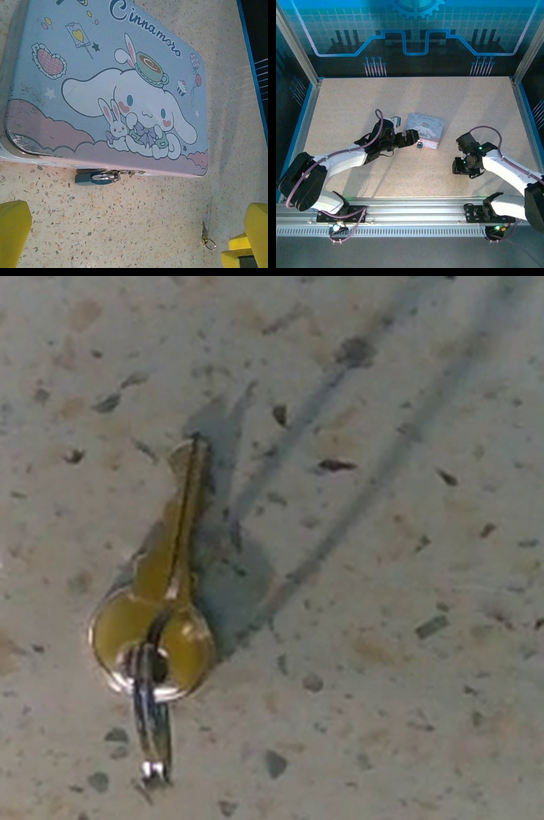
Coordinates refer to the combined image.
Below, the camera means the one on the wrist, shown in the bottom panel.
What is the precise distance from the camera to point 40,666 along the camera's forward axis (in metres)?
0.116

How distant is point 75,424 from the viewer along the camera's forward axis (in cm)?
10.5

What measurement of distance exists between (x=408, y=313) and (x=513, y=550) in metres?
0.027

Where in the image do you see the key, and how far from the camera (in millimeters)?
(164, 590), 111 millimeters

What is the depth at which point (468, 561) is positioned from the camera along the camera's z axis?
0.359ft

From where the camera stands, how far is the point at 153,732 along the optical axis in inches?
4.62

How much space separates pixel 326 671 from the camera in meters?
0.115

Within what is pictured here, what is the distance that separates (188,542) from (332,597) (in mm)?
16

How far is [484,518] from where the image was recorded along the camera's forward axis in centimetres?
10.8

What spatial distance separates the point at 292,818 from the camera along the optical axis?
12.3cm

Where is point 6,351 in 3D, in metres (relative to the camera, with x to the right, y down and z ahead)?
(-0.027, -0.020, 0.102)

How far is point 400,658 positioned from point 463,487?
0.020 m

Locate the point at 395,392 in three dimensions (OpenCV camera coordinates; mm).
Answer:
(12, -15, 103)

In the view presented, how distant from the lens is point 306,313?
0.100 meters
